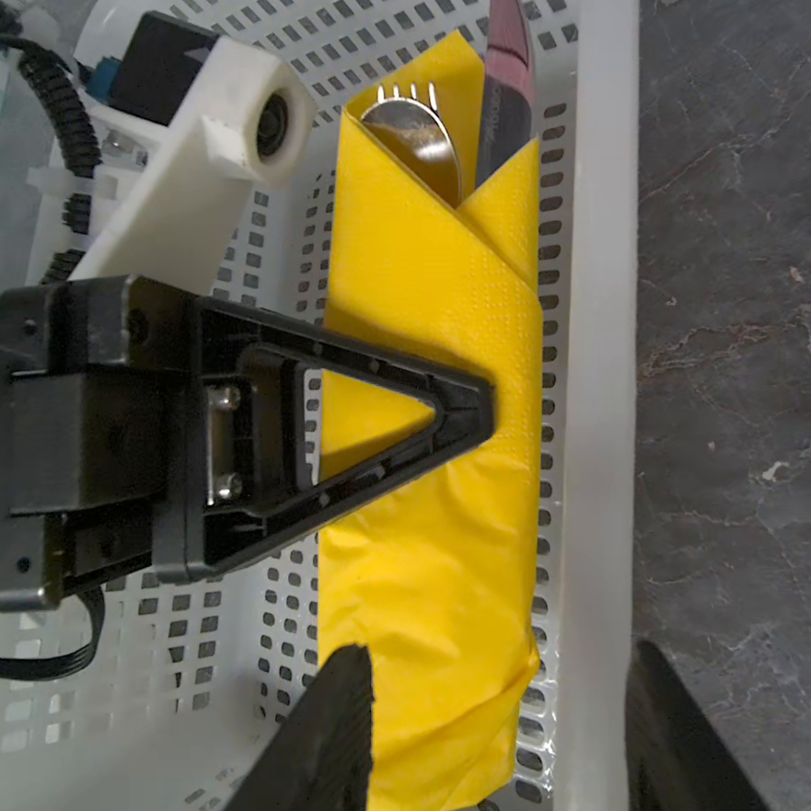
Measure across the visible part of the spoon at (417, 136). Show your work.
Physical size ≈ 3.2 cm
Edge pixels: (381, 102), (458, 175)
Size in pixels = √((458 − 381)² + (175 − 102)²) = 106 px
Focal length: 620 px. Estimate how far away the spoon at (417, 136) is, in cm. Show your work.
Depth = focal length × physical size ÷ size in pixels = 620 × 3.2 ÷ 106 = 18.7 cm
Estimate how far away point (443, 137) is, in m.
0.182
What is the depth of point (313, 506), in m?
0.159
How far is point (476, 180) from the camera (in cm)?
17.7
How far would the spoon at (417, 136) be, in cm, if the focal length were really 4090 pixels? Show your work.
Depth = focal length × physical size ÷ size in pixels = 4090 × 3.2 ÷ 106 = 123.5 cm
